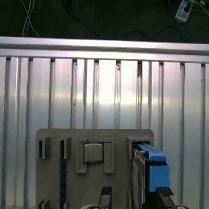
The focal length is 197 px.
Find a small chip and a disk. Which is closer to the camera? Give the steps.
Small chip: at (93, 151), depth ≈ 33.8 cm
Disk: at (150, 164), depth ≈ 20.1 cm
Compare the depths: 20.1 < 33.8
Answer: disk
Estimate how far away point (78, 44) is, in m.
0.360
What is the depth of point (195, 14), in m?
1.229
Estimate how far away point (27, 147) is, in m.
0.353
